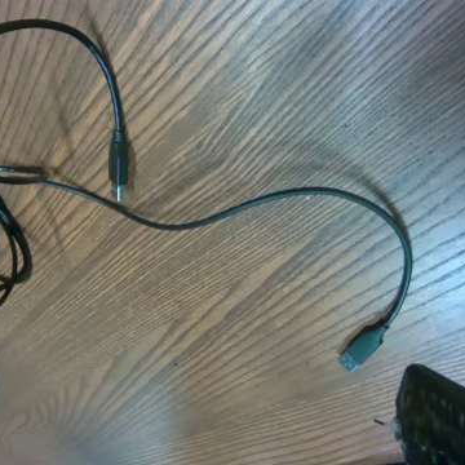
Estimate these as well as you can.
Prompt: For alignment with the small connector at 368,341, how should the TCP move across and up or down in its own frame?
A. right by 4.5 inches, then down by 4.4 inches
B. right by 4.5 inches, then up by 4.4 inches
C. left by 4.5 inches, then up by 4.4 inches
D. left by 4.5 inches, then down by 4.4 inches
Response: A

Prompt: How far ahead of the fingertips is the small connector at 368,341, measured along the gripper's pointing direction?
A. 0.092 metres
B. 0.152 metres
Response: B

